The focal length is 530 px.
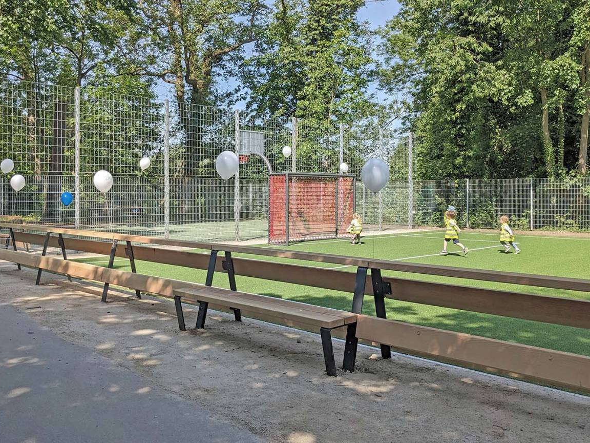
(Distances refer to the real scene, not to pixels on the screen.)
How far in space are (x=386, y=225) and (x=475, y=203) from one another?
14.7 feet

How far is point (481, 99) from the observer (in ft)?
86.8

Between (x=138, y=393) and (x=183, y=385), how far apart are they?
36 cm

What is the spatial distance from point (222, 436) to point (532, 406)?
219 cm

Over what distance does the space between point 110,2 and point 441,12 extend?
17.1m

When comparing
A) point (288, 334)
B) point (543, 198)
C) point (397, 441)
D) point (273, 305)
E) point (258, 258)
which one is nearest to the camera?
point (397, 441)

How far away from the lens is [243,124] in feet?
61.8

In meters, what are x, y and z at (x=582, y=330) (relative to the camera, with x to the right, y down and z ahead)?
(3.21, 1.22, 6.11)

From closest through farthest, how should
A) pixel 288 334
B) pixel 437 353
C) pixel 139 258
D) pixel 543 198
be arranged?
1. pixel 437 353
2. pixel 288 334
3. pixel 139 258
4. pixel 543 198

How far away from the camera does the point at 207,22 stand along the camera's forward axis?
33.1m

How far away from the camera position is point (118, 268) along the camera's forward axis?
37.6ft

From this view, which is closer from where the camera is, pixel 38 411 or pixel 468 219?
pixel 38 411

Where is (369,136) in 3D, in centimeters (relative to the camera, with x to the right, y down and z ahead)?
(328, -380, 2393)

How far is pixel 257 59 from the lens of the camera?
37.0 m

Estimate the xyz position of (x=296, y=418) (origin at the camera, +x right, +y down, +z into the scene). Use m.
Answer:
(0.01, 1.30, 3.54)

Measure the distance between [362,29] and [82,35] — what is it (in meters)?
18.8

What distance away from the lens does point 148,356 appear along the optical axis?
491 centimetres

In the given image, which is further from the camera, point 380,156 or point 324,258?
point 380,156

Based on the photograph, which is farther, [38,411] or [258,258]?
[258,258]

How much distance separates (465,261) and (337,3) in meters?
28.3

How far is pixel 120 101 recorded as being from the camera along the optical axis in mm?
15282

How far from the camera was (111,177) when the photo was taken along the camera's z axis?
13.9 meters

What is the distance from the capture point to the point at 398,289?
4919 millimetres
